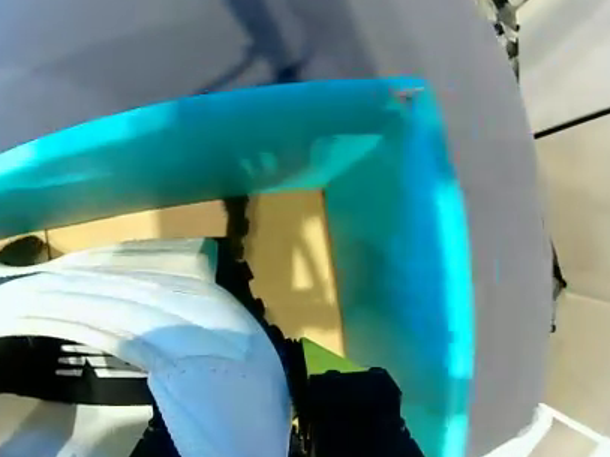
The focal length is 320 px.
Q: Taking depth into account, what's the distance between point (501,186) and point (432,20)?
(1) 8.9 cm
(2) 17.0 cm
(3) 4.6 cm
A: (2)
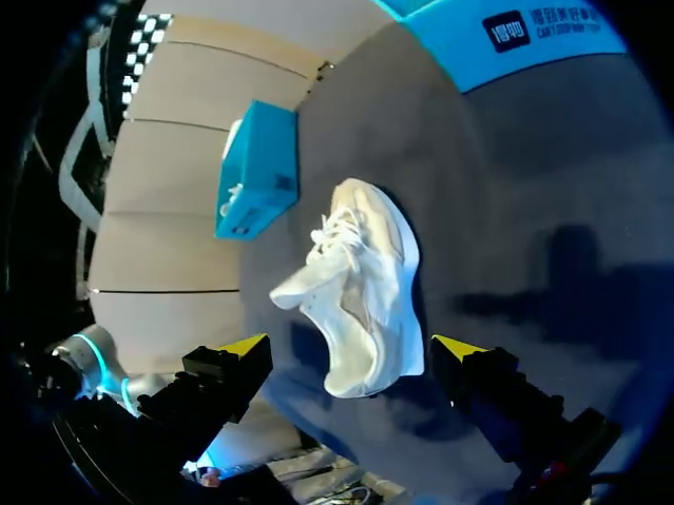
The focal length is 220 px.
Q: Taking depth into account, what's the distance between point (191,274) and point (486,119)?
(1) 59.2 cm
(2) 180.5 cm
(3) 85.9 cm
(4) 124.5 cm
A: (2)
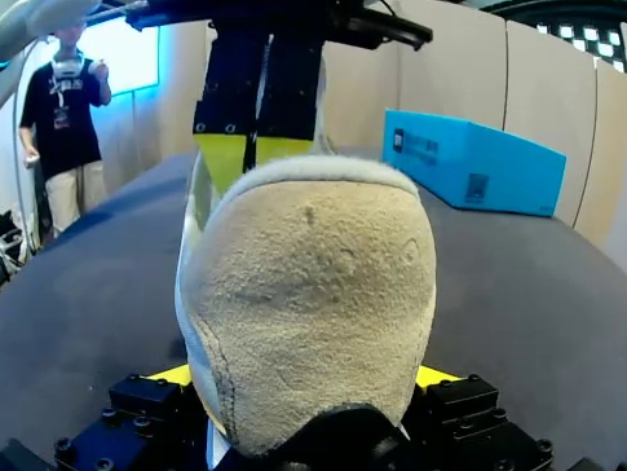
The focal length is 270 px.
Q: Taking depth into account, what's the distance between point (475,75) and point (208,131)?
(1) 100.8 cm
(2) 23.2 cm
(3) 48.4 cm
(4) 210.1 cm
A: (4)
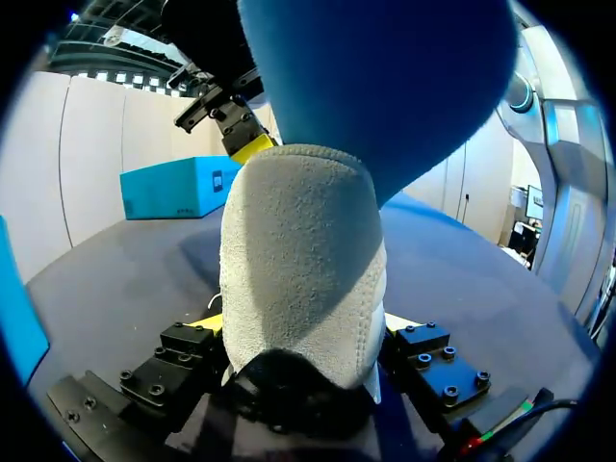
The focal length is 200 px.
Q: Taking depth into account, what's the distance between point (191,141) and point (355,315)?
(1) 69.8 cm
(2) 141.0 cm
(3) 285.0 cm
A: (3)
